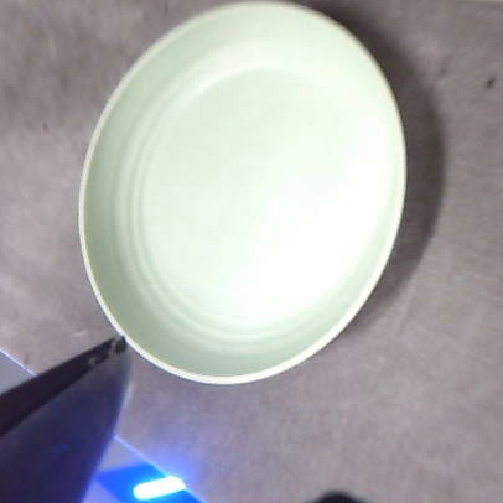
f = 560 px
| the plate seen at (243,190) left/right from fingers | 0.046 metres left |
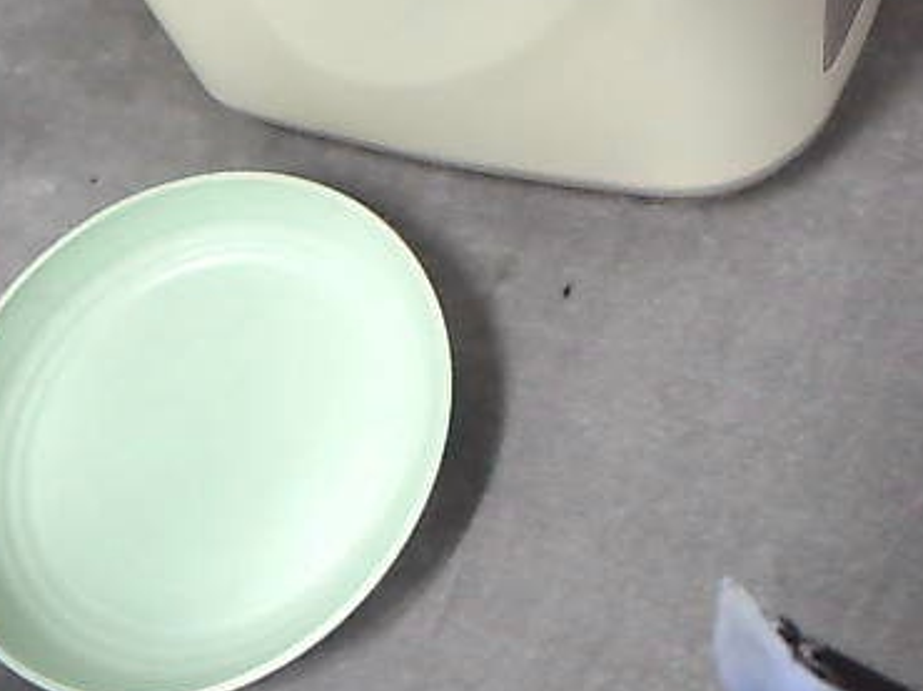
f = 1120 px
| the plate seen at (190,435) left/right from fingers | 0.055 metres left |
